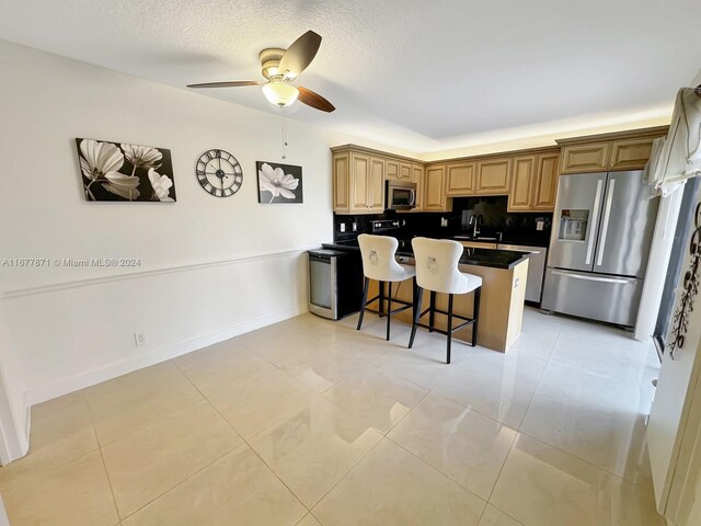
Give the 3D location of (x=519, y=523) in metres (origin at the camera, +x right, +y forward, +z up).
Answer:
(0.75, 1.28, -1.15)

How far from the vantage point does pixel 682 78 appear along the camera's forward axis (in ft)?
7.35

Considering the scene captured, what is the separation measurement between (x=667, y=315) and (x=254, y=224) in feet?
14.6

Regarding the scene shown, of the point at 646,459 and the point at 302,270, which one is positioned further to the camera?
the point at 302,270

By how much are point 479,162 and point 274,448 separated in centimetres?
453

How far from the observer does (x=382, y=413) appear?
1.97 metres

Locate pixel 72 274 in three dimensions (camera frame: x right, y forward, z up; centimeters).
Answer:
(-206, 214, -9)

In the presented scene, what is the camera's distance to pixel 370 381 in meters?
2.33

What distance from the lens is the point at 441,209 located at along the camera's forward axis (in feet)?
16.5

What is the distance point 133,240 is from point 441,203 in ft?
14.3

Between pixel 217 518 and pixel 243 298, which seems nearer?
pixel 217 518

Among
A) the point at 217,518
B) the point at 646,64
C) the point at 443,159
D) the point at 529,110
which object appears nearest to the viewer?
the point at 217,518

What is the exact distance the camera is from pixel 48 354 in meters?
2.09

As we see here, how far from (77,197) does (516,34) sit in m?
3.12

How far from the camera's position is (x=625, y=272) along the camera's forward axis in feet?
10.4

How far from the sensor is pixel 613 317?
10.9ft

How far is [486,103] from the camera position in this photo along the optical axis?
283cm

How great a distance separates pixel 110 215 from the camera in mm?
2244

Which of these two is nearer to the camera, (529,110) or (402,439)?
(402,439)

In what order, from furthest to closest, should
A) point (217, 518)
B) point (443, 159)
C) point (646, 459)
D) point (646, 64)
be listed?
point (443, 159) > point (646, 64) > point (646, 459) > point (217, 518)

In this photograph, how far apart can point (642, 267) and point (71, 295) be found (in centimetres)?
529

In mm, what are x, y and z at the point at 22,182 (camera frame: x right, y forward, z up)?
(-2148, 1891, 527)

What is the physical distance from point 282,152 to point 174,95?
1104 mm
